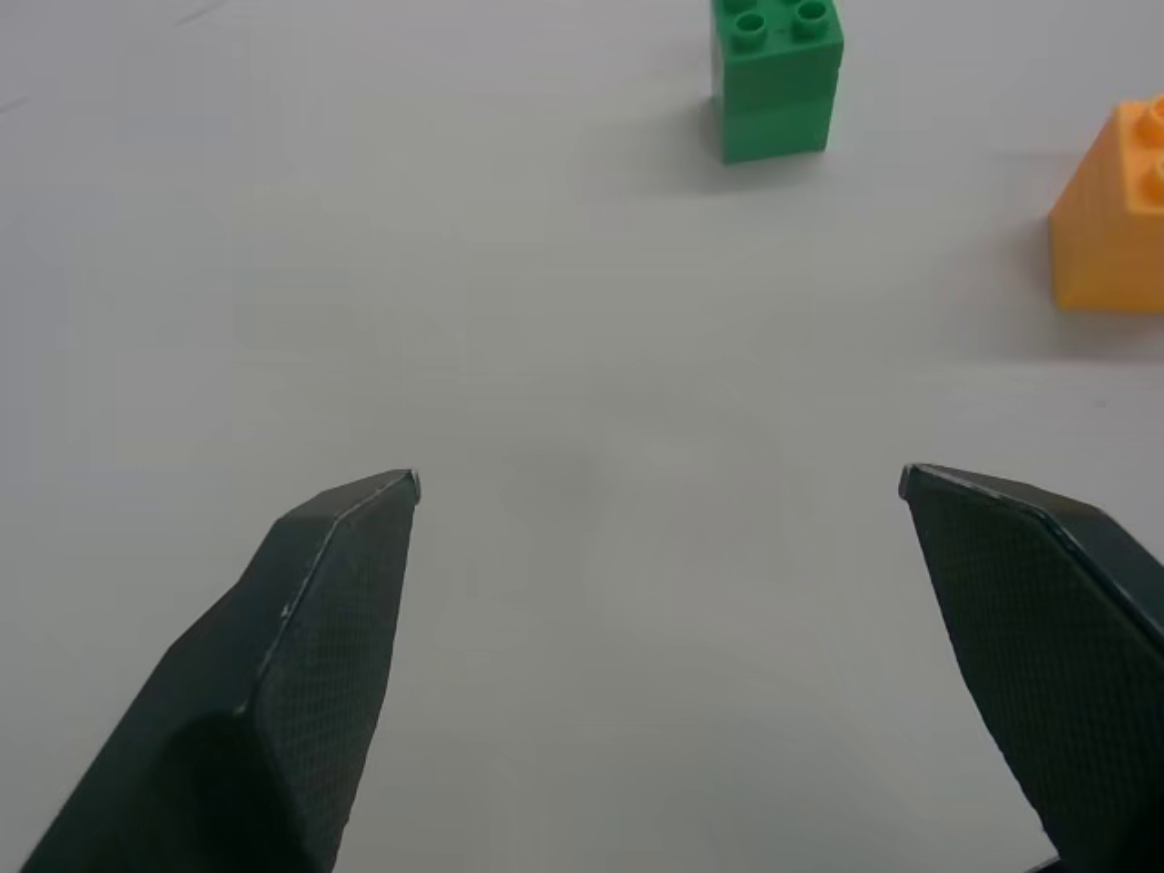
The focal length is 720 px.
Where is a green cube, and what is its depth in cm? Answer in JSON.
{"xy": [779, 75], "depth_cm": 17.5}
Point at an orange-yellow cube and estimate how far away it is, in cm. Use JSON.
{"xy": [1112, 215], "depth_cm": 15.1}
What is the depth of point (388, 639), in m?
0.09
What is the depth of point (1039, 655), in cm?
7.1
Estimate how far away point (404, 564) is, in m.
0.10
